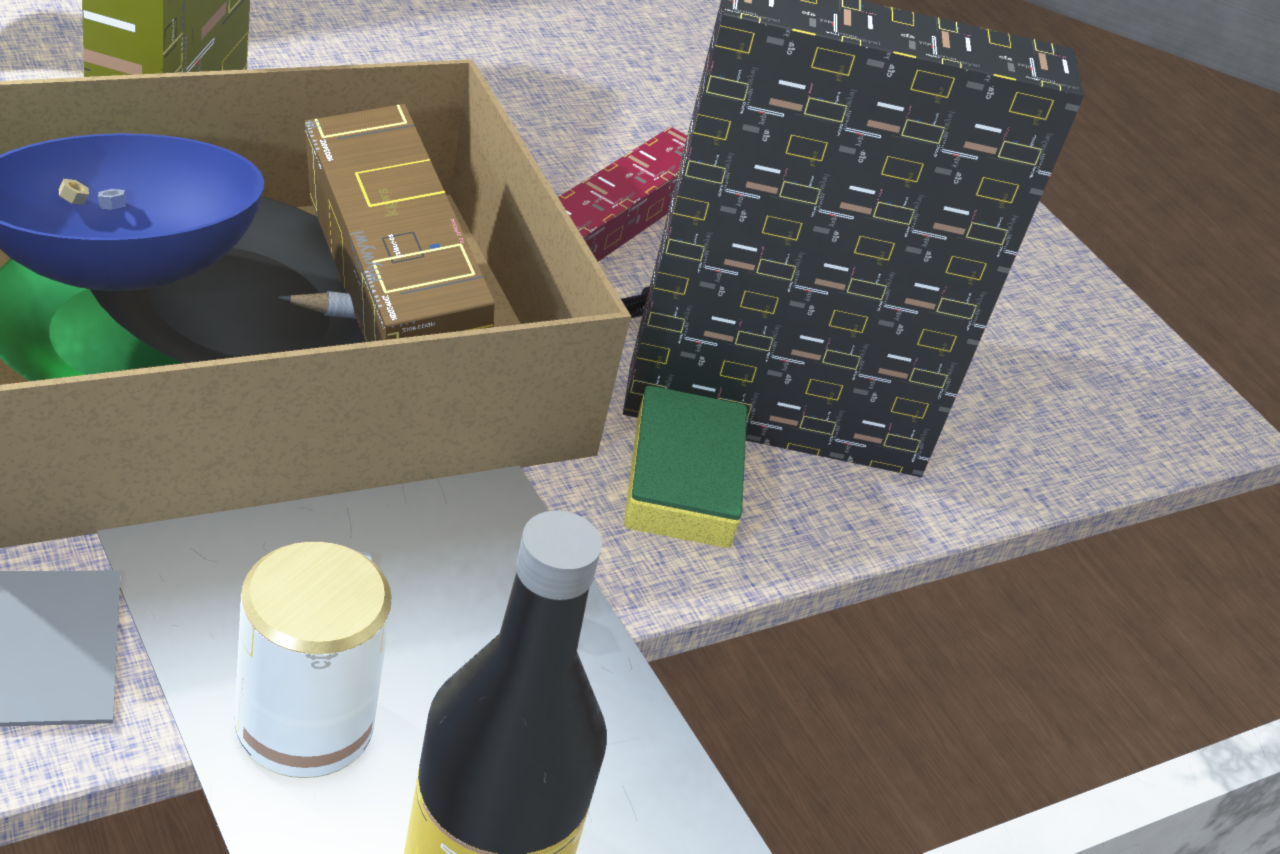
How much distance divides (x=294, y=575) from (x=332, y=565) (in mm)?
20

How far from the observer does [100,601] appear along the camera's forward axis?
93.8 centimetres

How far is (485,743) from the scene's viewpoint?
0.67 metres

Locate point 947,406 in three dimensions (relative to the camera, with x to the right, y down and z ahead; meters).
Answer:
(0.205, -0.014, 1.117)

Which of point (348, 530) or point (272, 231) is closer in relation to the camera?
point (348, 530)

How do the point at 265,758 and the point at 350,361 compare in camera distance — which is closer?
the point at 265,758

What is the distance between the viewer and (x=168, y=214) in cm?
108.7

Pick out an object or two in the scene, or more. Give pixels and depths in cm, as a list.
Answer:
- sponge (687, 467): 107.4 cm
- bowl (154, 205): 109.0 cm

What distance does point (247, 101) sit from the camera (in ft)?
3.83

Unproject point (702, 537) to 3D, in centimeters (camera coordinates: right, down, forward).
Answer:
(4.0, 7.0, 106.6)

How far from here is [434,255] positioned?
105.3 cm

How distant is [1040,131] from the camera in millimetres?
977

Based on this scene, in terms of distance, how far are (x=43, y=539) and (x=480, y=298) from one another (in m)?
0.29

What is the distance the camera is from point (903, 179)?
1006 millimetres

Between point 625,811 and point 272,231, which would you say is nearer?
point 625,811

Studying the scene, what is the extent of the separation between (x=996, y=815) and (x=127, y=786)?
1162 millimetres

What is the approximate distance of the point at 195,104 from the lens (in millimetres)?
1154

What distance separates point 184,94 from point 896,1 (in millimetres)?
2293
